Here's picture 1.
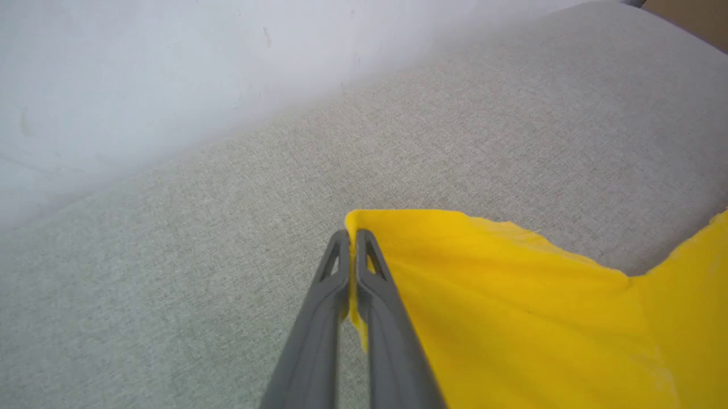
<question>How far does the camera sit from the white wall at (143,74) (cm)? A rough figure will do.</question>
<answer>Around 25 cm.</answer>
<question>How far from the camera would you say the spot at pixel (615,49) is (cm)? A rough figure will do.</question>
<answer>Maybe 31 cm.</answer>
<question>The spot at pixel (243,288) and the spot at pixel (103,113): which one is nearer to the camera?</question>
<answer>The spot at pixel (243,288) is the nearer one.</answer>
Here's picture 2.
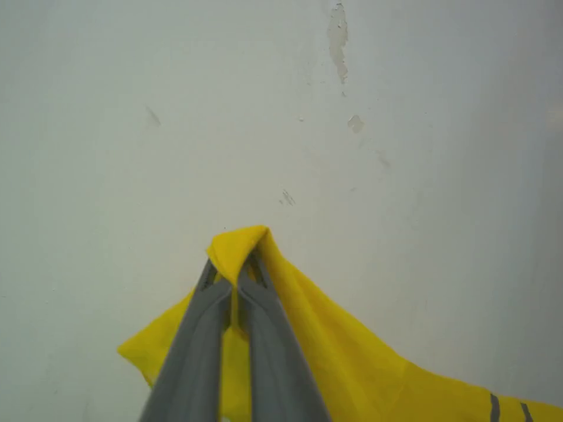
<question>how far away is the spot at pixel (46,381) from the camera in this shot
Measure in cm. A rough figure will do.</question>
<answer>The depth is 18 cm.</answer>
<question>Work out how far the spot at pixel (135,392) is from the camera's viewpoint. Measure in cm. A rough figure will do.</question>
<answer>Roughly 20 cm.</answer>
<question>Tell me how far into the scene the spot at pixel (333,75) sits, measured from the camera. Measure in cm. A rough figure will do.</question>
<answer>Estimated at 29 cm.</answer>
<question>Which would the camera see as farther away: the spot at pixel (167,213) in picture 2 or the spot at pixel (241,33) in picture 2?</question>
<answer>The spot at pixel (241,33) in picture 2 is farther.</answer>
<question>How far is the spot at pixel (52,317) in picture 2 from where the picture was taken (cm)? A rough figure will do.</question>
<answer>I'd estimate 18 cm.</answer>
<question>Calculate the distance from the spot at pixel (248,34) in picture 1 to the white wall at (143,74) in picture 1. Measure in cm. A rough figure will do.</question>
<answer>10 cm or so.</answer>
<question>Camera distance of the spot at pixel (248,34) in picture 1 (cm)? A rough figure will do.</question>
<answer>It's about 27 cm away.</answer>
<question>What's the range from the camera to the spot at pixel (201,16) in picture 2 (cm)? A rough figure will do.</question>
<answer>Maybe 26 cm.</answer>
